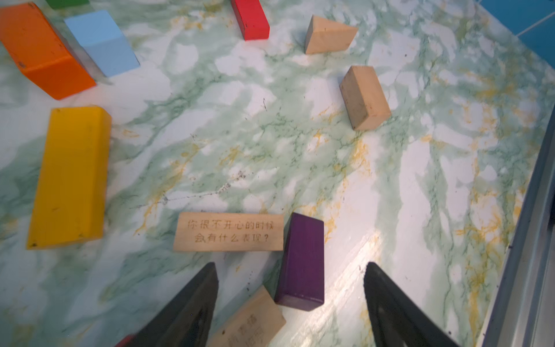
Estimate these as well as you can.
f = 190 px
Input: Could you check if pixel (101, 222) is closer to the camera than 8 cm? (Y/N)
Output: N
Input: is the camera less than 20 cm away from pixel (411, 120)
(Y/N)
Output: N
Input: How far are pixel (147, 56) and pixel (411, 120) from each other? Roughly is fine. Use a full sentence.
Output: From pixel (147, 56) to pixel (411, 120) it is 30 cm.
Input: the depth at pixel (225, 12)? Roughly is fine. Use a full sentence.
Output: Seen from the camera, pixel (225, 12) lies at a depth of 23 cm.
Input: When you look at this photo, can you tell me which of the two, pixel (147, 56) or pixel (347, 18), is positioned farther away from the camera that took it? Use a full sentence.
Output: Seen from the camera, of pixel (147, 56) and pixel (347, 18) the further one is pixel (347, 18).
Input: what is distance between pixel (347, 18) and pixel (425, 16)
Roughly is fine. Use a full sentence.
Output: The estimated distance from pixel (425, 16) to pixel (347, 18) is 18 cm.
